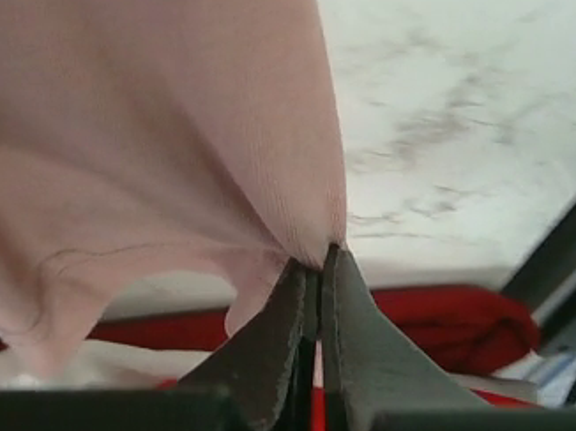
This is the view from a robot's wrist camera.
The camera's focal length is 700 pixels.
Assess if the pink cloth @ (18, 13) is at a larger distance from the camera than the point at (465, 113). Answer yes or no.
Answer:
No
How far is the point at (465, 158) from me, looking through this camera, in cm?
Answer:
It's roughly 21.9 cm from the lens.
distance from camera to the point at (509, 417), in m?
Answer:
I'd estimate 0.033 m.
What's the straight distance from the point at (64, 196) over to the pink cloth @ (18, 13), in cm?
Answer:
They're about 5.9 cm apart.
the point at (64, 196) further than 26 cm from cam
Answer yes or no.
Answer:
No
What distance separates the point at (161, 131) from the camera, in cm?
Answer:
That's 17.4 cm.
